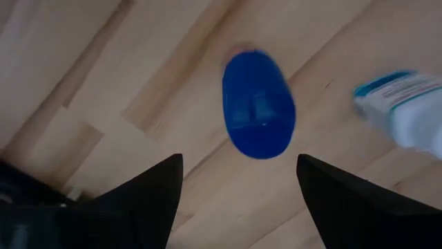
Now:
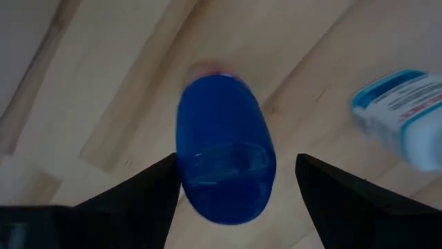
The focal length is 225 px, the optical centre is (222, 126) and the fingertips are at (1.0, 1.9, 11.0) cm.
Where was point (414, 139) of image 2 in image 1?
[399, 119]
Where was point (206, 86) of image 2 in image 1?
[245, 59]
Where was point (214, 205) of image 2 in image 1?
[250, 142]
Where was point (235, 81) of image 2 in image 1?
[266, 57]
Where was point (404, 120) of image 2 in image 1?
[393, 104]
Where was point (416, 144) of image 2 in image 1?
[400, 123]
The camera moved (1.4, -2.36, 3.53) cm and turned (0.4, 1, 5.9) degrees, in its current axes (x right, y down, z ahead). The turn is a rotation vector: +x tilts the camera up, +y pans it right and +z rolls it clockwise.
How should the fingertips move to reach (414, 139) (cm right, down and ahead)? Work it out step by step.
Match in image 1: (399, 119)
Lens distortion: small
Corrected for the turn = (399, 119) rotated by (-0.4, -1, -5.9) degrees = (391, 103)
Parallax in y = 103 − 139 = -36 px
Pixels from centre = 103 − 126 = -23 px
Depth = (focal length × move down − pixels from centre × move ahead) ÷ parallax = (225 × (-2.36) − (-23) × 3.53) ÷ (-36) = (-531 − (-81.19)) ÷ (-36) = -449.81 ÷ (-36) = 12.5 cm
Right of the camera ≈ 10.9 cm
Down from the camera ≈ 0.7 cm
Offset = (right, down, depth) − fingertips = (10.9, 0.7, 12.5) − (1.0, 1.9, 11.0) = (9.9, -1.2, 1.5) cm
Between the fingers? no
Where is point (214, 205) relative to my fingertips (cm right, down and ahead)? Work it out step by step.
Match in image 1: (250, 142)
Lens distortion: small
Corrected for the turn = (250, 142) rotated by (-0.4, -1, -5.9) degrees = (248, 141)
Parallax in y = 141 − 205 = -64 px
Pixels from centre = 141 − 126 = 15 px
Depth = (focal length × move down − pixels from centre × move ahead) ÷ parallax = (225 × (-2.36) − 15 × 3.53) ÷ (-64) = (-531 − 52.95) ÷ (-64) = -583.95 ÷ (-64) = 9.1 cm
Right of the camera = (x − centre x) × depth ÷ focal length = (214 − 222) × 9.1 ÷ 225 = -0.3 cm
Down from the camera = (y − centre y) × depth ÷ focal length = (205 − 126) × 9.1 ÷ 225 = 3.2 cm
Offset = (right, down, depth) − fingertips = (-0.3, 3.2, 9.1) − (1.0, 1.9, 11.0) = (-1.3, 1.3, -1.9) cm
Between the fingers? yes
